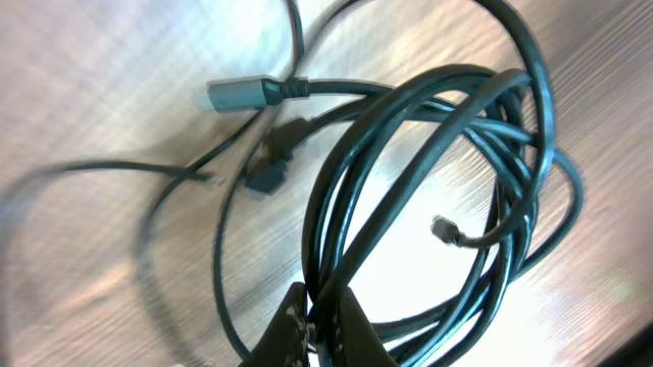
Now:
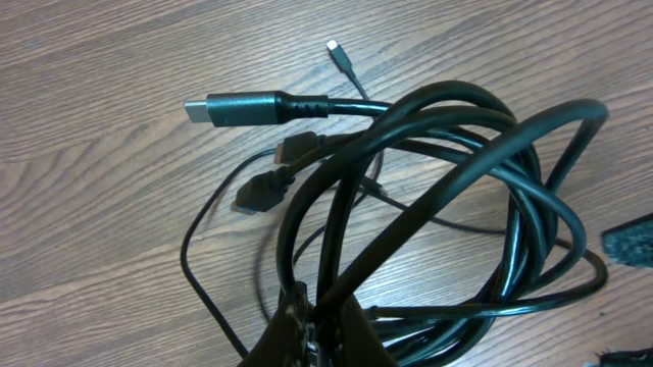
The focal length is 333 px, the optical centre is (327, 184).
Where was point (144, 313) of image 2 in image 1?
out of view
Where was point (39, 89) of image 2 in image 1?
out of view
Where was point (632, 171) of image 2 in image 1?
[613, 21]
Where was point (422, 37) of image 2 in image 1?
out of view
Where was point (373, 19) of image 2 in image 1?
out of view
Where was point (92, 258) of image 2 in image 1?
out of view
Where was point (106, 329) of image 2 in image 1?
out of view
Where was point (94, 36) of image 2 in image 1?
out of view
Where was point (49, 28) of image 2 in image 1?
out of view
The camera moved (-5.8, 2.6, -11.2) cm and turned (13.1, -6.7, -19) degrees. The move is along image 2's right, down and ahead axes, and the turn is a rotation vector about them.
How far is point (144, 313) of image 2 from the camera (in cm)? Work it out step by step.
Match in image 1: out of view, so can't triangulate
Depth by eye ≈ 32.8 cm
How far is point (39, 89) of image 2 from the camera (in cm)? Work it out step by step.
Match in image 1: out of view, so can't triangulate
Depth by eye ≈ 31.6 cm
